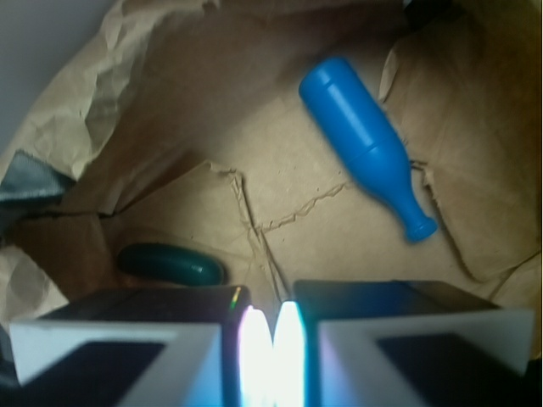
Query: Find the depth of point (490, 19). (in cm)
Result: Estimated at 11.5 centimetres.
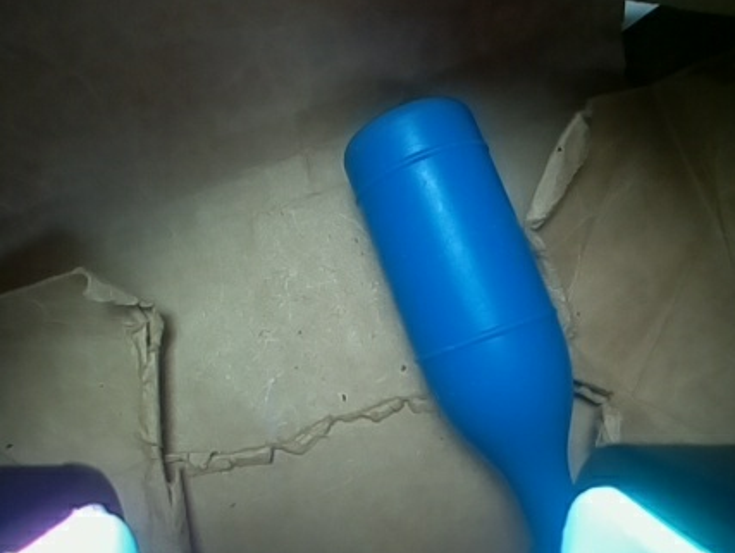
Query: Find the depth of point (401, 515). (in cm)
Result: Estimated at 13.6 centimetres.
